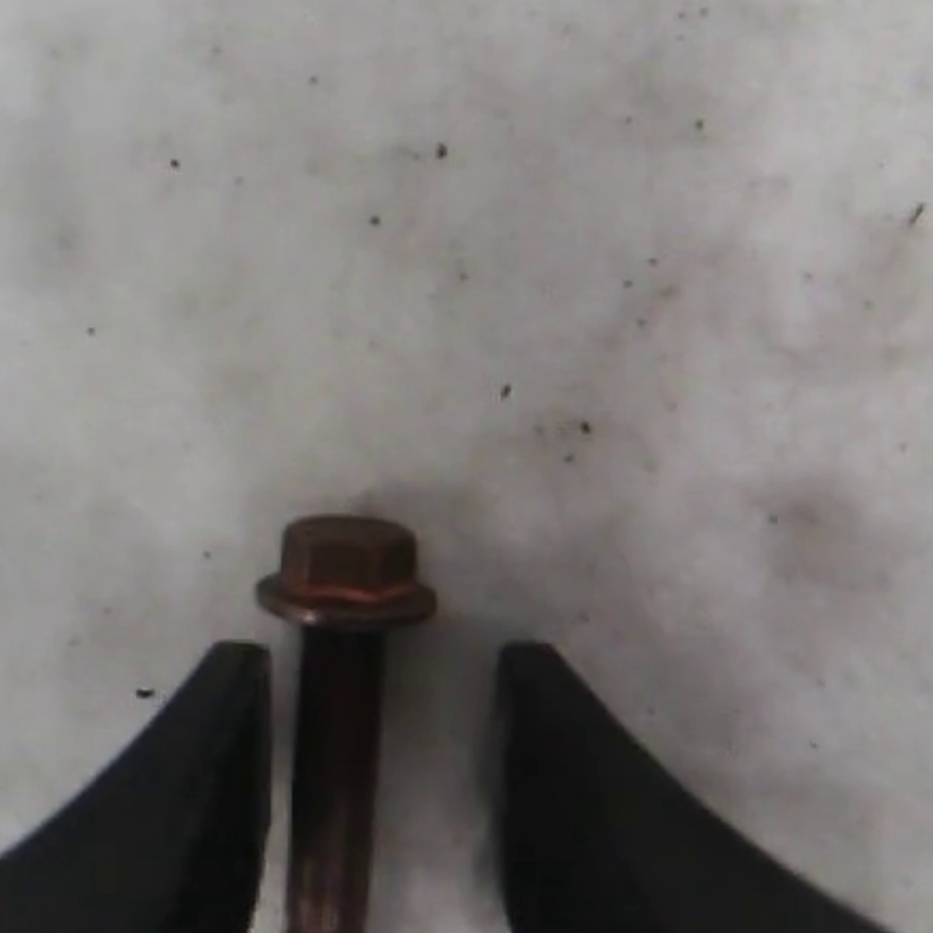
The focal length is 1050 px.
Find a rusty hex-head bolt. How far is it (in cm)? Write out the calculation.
Pixel: (337, 721)
Edge pixels: (341, 517), (366, 904)
Apparent span = sqrt((366 - 341)**2 + (904 - 517)**2) = 388 px
Actual span ~ 4.3 cm
Distance from the camera = focal length * actual span / apparent span = 1050 * 4.3 / 388 = 11.6 cm
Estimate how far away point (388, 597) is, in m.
0.111
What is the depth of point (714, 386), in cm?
11.7
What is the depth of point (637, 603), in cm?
11.9
